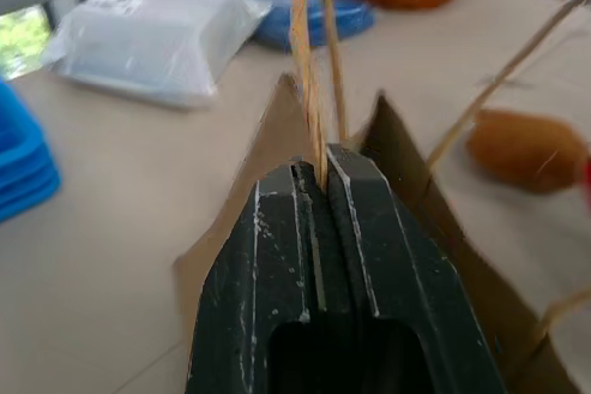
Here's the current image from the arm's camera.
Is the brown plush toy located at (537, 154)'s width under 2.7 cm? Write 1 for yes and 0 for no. 0
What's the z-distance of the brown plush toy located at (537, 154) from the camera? 13.6 in
